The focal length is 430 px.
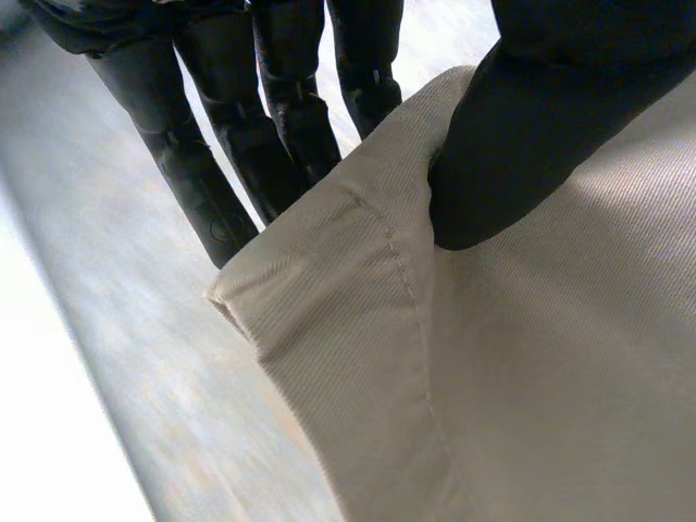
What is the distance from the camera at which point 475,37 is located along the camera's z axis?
70.1 centimetres

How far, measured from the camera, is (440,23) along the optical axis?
2.383 ft

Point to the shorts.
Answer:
[457,370]

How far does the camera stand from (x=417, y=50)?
732 mm
